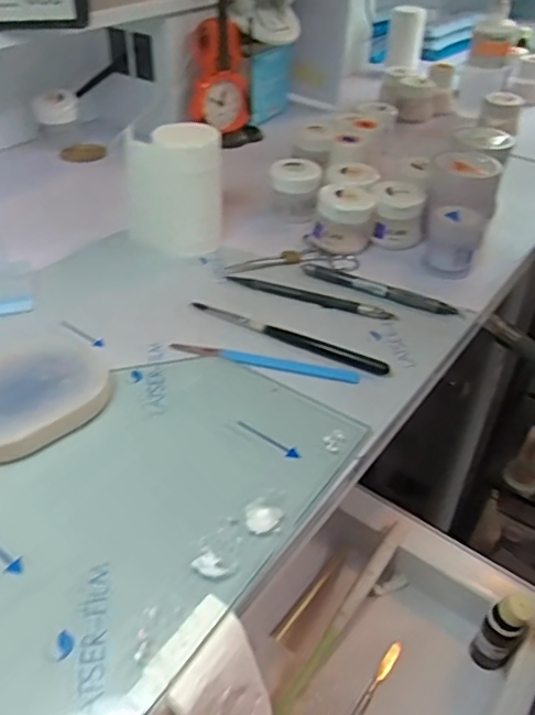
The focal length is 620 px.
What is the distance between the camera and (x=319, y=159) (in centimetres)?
66.4

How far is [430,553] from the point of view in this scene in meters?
0.490

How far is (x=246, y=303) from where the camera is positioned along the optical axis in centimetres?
49.3

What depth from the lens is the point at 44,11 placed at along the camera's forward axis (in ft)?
1.710

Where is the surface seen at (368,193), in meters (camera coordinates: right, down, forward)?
(0.092, -0.150, 0.559)

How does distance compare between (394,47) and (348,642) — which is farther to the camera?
(394,47)

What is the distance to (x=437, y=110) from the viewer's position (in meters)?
0.866

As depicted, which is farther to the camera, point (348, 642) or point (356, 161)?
point (356, 161)

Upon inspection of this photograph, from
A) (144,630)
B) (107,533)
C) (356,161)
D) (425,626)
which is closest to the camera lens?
(144,630)

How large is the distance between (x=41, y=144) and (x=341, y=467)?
0.592m

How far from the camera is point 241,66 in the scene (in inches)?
29.19

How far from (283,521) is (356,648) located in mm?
190

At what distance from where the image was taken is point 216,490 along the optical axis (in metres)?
0.353

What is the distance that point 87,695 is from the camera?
27.0 cm

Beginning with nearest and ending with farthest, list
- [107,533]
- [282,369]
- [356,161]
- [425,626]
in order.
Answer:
[107,533] → [282,369] → [425,626] → [356,161]

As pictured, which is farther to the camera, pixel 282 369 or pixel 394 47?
pixel 394 47

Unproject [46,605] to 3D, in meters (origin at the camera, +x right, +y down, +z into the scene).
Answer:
(-0.106, 0.119, 0.300)

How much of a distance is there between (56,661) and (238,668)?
0.274ft

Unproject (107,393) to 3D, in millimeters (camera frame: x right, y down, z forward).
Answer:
(-105, 24, 404)

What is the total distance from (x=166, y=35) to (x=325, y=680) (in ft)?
2.239

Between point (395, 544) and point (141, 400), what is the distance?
0.772 feet

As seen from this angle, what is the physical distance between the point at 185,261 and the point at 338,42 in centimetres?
63.4

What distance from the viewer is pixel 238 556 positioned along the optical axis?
32.1cm
